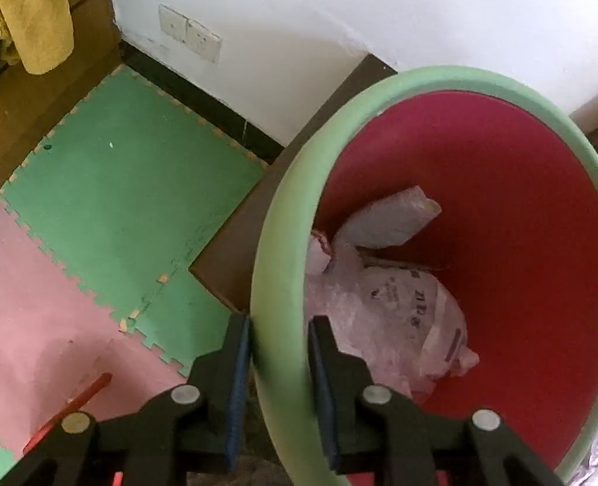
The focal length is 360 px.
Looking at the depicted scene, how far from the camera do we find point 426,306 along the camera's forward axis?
0.287 metres

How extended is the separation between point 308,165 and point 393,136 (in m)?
0.103

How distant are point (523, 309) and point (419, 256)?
11.5 centimetres

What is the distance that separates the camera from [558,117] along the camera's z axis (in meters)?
0.168

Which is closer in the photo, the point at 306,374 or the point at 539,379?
the point at 306,374

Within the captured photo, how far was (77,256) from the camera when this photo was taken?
0.793 m

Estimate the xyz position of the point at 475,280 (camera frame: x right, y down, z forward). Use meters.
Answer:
(0.164, 0.035, 0.304)

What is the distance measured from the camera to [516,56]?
33.8cm

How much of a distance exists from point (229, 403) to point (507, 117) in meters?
0.216

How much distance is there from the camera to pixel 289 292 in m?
0.110

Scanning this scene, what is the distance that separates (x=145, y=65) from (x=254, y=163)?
0.436 m

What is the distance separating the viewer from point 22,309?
2.372 feet

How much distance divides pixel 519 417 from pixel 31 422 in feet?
3.386

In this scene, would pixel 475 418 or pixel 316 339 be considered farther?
pixel 316 339

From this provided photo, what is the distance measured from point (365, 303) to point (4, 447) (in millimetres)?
1056

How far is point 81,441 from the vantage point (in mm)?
60

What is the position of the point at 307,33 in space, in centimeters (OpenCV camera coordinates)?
(1.9, -33.5, 50.7)

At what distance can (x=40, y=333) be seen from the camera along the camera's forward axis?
0.725 m

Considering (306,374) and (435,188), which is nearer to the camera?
(306,374)

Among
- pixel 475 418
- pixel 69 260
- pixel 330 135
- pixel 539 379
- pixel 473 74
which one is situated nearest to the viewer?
pixel 475 418

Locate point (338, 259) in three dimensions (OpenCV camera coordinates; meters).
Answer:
(0.032, 0.013, 0.286)

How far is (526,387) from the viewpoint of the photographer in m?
0.230

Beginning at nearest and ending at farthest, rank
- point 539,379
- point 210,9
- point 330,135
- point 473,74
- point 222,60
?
point 330,135 → point 473,74 → point 539,379 → point 210,9 → point 222,60
